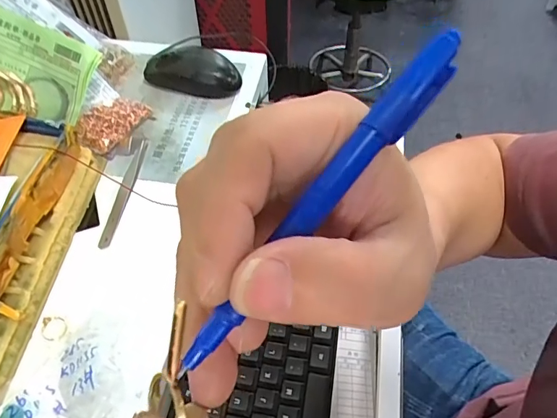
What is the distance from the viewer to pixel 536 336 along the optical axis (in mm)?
1060

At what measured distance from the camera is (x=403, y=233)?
13.8 cm

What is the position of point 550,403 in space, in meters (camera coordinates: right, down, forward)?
(0.198, 0.141, 0.316)

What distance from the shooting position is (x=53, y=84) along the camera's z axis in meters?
0.432

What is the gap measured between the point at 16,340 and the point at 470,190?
0.336m

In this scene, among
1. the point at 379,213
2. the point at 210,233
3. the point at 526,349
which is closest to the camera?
the point at 210,233

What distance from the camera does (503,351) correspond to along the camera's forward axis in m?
1.040

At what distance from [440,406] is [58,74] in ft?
1.795

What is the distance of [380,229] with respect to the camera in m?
0.141

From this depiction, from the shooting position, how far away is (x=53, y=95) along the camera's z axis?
43.4cm

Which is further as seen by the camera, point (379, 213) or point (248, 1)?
point (248, 1)

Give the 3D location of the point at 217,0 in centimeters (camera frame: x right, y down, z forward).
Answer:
(-16.0, -54.6, 113.6)

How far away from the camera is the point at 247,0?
1.118 meters

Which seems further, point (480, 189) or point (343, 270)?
point (480, 189)

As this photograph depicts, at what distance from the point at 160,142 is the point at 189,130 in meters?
0.031

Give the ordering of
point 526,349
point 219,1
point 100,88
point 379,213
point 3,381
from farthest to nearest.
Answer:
point 219,1 → point 526,349 → point 100,88 → point 3,381 → point 379,213

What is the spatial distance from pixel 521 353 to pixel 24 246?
1.088 m

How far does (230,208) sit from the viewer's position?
0.367ft

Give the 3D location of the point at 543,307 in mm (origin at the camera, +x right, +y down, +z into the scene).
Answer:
(660, 246, 1081)

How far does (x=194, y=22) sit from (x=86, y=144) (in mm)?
810

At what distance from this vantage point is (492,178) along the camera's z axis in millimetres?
315

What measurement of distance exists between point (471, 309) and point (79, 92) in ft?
3.347

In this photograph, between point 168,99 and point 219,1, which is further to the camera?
point 219,1
